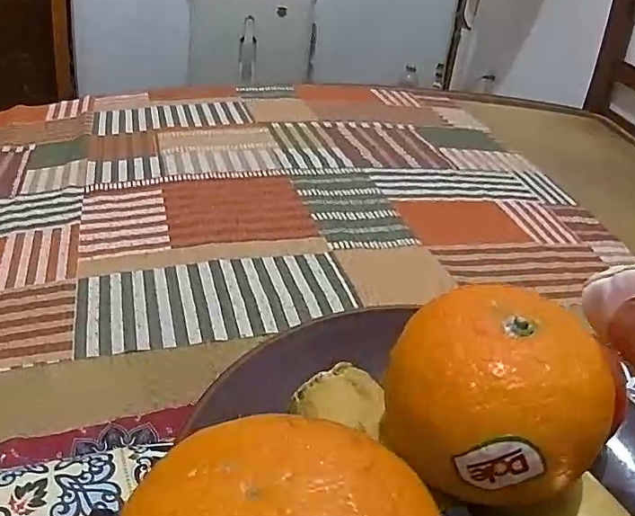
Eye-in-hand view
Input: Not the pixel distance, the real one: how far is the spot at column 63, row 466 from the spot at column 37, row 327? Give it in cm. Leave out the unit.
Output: 36.6
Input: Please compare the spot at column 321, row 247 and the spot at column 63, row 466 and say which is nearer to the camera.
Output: spot at column 63, row 466
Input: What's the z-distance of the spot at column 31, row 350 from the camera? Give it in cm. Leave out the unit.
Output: 47.4
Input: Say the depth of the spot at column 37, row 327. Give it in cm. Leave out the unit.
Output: 50.0
